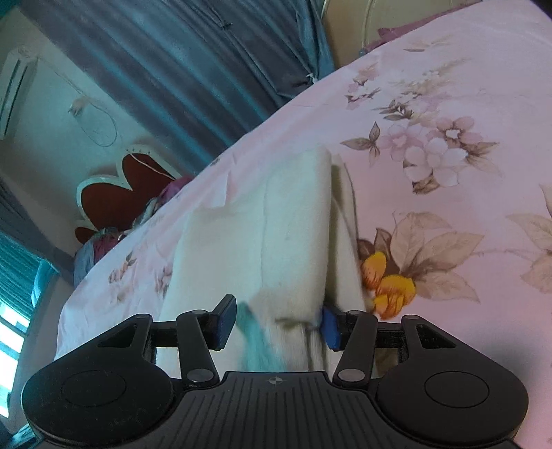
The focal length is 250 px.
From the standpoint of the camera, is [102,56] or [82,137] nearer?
[102,56]

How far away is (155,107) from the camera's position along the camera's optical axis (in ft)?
4.145

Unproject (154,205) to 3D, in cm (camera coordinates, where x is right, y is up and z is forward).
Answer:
(-82.8, 23.3, 162.9)

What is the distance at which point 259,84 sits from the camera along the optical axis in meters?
1.236

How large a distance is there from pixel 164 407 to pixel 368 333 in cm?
6.6

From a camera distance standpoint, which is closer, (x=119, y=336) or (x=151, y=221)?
(x=119, y=336)

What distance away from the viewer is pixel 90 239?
1751mm

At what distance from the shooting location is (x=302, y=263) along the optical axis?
0.448ft

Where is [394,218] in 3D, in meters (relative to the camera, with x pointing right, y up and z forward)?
(0.090, 0.016, 0.179)

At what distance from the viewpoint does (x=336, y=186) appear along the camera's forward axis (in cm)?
22.0

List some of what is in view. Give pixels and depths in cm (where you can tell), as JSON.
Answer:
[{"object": "red heart-shaped headboard", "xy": [113, 194], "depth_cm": 171.0}, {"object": "garment", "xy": [276, 227]}]

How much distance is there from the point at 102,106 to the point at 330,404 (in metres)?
1.927

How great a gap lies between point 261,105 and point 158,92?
0.617 meters

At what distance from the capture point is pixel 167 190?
165.4cm

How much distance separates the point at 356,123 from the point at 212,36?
1249 mm

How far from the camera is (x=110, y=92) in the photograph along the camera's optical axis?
3.792ft

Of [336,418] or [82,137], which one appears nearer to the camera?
[336,418]

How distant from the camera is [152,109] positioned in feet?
4.217
